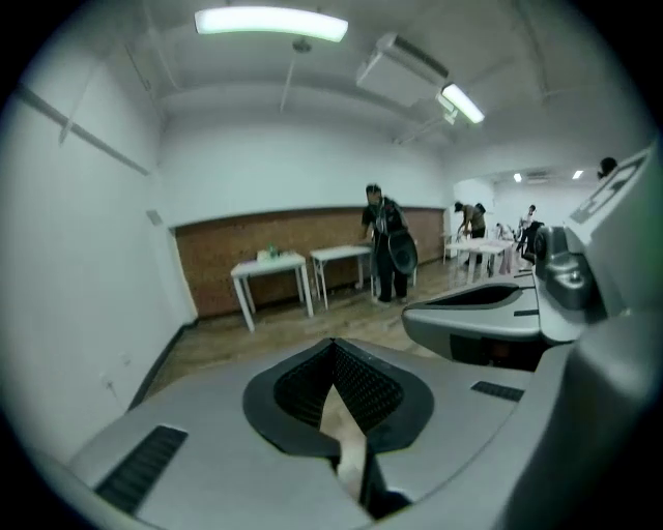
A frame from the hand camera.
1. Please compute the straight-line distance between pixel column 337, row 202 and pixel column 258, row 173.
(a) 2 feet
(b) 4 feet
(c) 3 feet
b
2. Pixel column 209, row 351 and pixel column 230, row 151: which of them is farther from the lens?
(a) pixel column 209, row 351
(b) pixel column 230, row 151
b
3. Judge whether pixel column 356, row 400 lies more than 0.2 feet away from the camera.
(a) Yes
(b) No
a
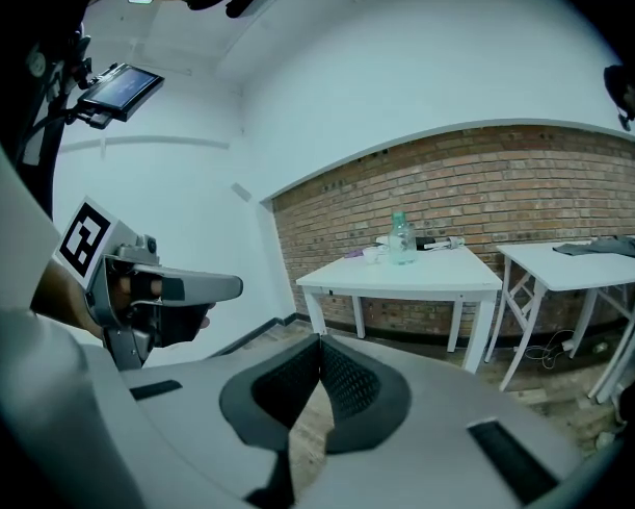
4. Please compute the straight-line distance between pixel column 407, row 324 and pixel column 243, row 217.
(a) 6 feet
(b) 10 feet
a
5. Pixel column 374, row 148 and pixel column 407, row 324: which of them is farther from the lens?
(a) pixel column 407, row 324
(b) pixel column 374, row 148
a
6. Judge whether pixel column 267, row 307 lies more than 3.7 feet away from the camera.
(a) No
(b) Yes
b
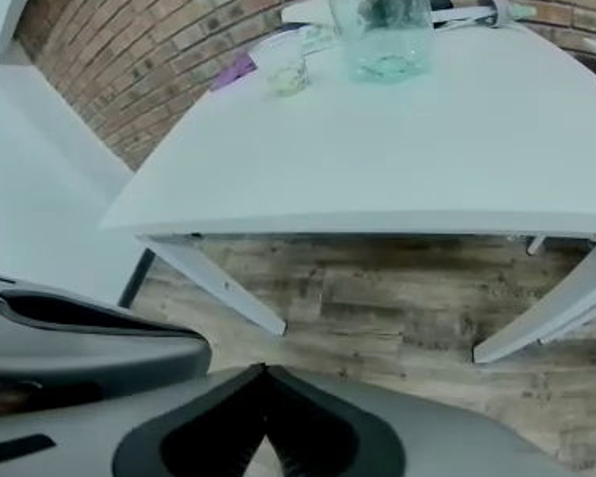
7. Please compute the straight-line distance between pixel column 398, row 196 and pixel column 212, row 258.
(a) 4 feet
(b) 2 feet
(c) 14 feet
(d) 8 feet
a
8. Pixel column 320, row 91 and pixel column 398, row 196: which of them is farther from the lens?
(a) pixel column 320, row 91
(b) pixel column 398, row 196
a
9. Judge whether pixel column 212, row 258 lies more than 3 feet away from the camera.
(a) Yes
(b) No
a
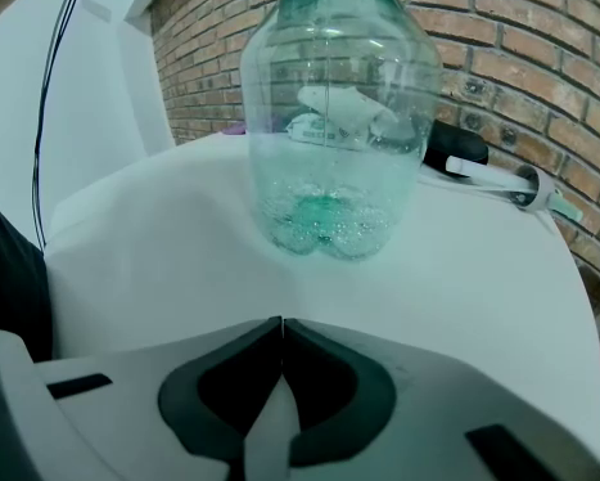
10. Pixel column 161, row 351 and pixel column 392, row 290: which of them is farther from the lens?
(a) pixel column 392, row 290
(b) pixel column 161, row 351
a
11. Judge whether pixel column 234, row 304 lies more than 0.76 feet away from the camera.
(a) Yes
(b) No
b
